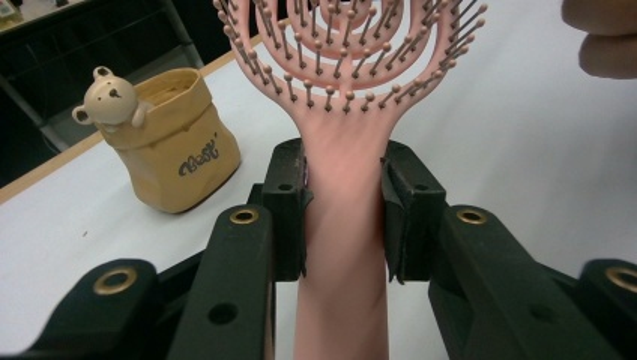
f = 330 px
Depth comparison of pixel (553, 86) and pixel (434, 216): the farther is pixel (553, 86).
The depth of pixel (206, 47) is 169.2 cm.
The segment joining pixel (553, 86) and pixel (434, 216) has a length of 25.0 cm.
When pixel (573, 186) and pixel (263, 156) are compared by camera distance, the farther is pixel (263, 156).
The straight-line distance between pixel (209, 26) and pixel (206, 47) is 10.4 cm.
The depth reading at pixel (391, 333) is 14.7 cm.
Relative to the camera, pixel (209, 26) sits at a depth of 165.1 cm.
